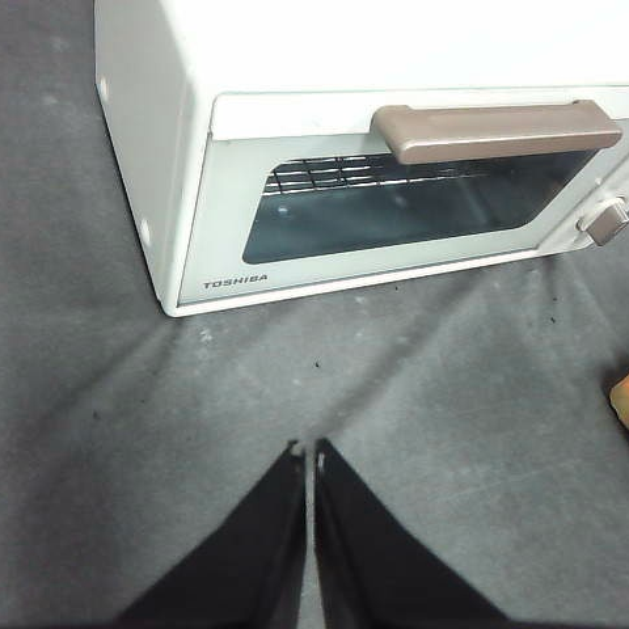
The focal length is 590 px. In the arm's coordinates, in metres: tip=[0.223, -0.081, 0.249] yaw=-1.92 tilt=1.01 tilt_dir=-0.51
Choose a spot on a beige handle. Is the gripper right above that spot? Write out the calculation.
Beige handle: pixel (497, 131)
Spot straight below the gripper: (206, 617)
Error right in the image ≈ 0.097 m
Error up in the image ≈ 0.173 m
Image right, in the arm's axes = (cos(yaw), sin(yaw)) = (cos(-1.92), sin(-1.92)) = (-0.342, -0.940)
Image up, in the arm's axes = (-sin(yaw), cos(yaw)) = (0.940, -0.342)
Move = error right × image right + error up × image up = 0.097 × (-0.342, -0.940) + 0.173 × (0.940, -0.342) = (0.129, -0.150) m
New position = tip + move = (0.223, -0.081) + (0.129, -0.150) = (0.352, -0.231) m
Length of the move = √(0.129² + (-0.150)²) = 0.198 m
Lined up (within 0.02 m)? 0.198 ≥ 0.02, so no
